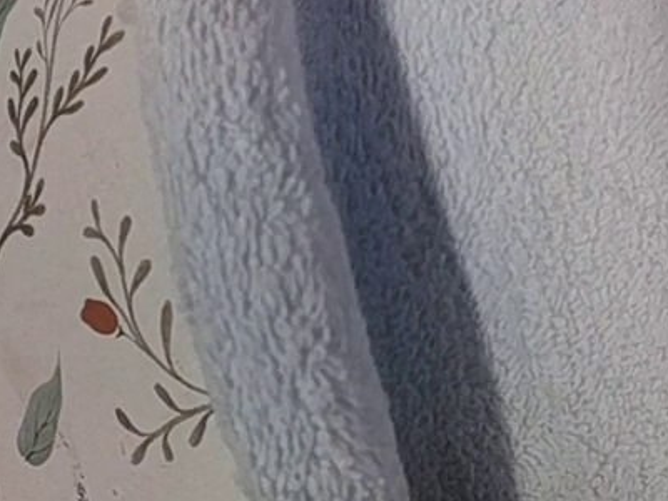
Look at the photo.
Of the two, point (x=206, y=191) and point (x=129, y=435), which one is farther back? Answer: point (x=129, y=435)
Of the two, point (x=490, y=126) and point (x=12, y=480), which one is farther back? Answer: point (x=12, y=480)
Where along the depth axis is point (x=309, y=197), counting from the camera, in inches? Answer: 3.2 in
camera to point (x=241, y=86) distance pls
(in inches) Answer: 3.2 in
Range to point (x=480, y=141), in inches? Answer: 3.5 in
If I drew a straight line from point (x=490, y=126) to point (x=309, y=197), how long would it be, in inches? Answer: 1.3 in
